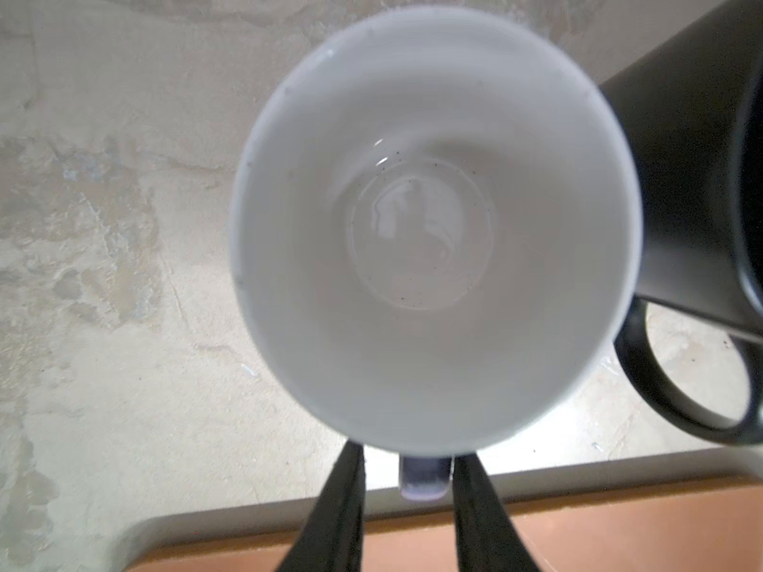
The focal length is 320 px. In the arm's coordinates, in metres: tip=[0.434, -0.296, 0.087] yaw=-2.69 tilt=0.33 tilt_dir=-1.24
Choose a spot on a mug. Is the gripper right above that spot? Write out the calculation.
Mug: pixel (436, 235)
Spot straight below the gripper: (416, 461)
Offset right in the picture ~ 0.011 m
Offset up in the picture ~ 0.061 m
Picture right, in the arm's axes = (cos(yaw), sin(yaw)) = (cos(-2.69), sin(-2.69)) = (-0.900, -0.436)
Picture up, in the arm's axes = (-sin(yaw), cos(yaw)) = (0.436, -0.900)
Move = offset right * picture right + offset up * picture up = 0.011 * (-0.900, -0.436) + 0.061 * (0.436, -0.900) = (0.017, -0.060) m
Target = tip + move = (0.434, -0.296) + (0.017, -0.060) = (0.451, -0.356) m
Distance to move = sqrt(0.017**2 + (-0.060)**2) = 0.062 m
Lined up (within 0.02 m)? 0.062 >= 0.02, so no
